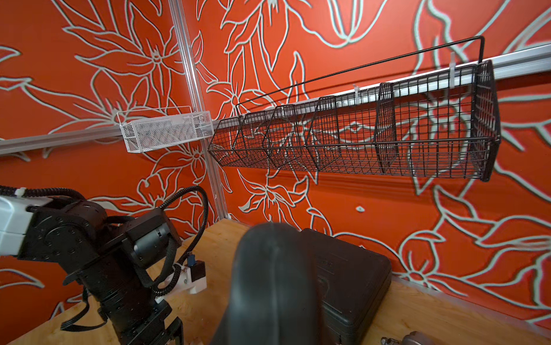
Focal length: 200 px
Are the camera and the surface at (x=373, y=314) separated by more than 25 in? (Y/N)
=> N
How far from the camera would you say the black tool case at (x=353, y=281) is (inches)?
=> 15.5 in
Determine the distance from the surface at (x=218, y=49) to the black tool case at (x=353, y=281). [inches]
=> 29.5 in
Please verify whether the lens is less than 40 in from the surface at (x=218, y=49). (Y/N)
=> Y
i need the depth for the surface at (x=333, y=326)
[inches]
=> 13.6 in
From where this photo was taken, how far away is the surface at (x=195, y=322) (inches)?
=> 17.4 in
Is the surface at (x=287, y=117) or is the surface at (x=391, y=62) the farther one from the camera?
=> the surface at (x=287, y=117)
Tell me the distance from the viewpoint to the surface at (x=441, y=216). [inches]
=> 15.8 in
